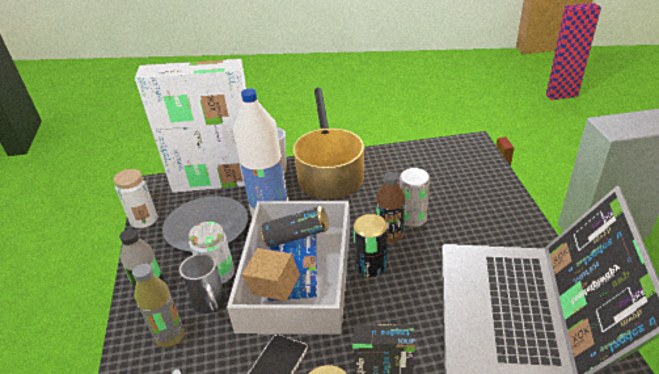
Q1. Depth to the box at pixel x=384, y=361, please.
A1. 817 mm

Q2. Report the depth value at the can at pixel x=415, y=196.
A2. 1168 mm

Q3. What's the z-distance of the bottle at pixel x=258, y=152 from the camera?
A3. 1150 mm

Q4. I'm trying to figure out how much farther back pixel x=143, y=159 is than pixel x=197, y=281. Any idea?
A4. 1687 mm

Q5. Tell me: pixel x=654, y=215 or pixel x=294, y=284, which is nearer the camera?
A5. pixel x=294, y=284

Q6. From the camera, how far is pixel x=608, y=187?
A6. 1841 mm

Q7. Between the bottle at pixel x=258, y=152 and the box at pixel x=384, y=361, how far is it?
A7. 525 mm

